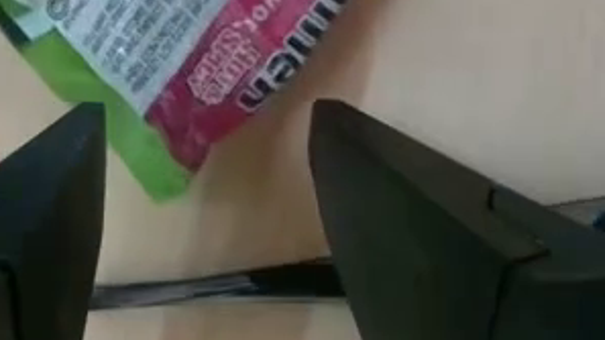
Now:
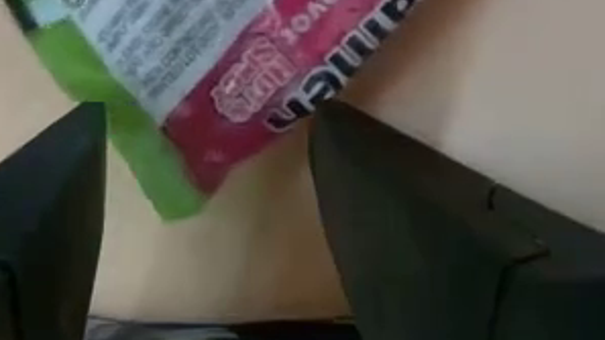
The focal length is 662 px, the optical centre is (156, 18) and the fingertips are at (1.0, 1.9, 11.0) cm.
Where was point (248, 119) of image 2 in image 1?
[221, 101]
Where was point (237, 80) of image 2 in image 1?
[209, 68]
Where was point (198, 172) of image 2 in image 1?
[182, 153]
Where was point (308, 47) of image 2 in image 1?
[268, 33]
